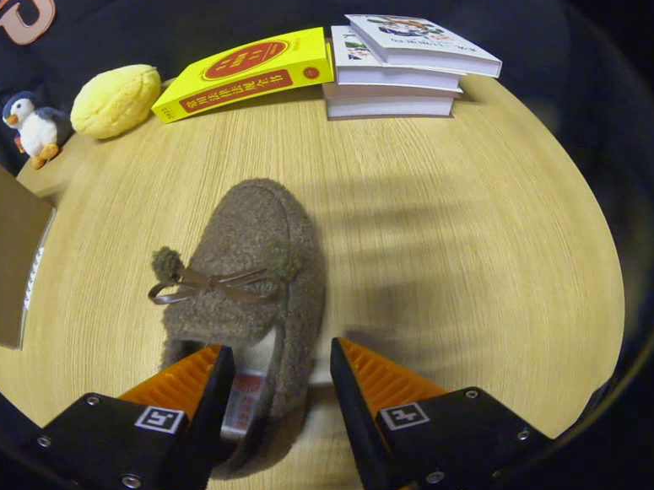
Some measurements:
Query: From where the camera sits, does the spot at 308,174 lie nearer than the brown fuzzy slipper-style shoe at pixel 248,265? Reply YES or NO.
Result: NO.
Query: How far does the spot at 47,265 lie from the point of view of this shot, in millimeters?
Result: About 231 mm.
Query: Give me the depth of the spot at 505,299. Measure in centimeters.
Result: About 18.2 cm.
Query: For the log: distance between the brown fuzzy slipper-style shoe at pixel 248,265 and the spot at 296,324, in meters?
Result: About 0.045 m.
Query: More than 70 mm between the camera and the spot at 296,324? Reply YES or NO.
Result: YES.
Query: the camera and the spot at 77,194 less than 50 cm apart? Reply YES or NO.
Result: YES.
